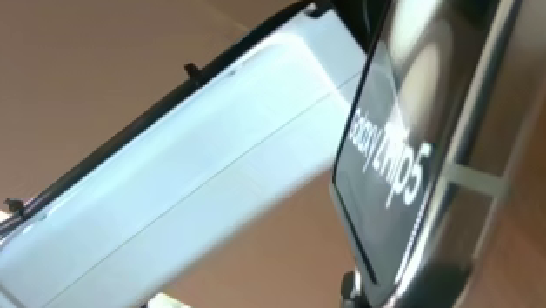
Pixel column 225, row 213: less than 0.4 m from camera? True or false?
True.
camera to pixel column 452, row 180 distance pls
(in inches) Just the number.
2.4
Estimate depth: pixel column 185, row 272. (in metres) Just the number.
0.233
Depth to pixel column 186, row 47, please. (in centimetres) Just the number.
80.1
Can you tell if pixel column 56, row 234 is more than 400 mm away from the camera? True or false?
False.
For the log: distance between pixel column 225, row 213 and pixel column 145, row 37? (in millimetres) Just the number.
621
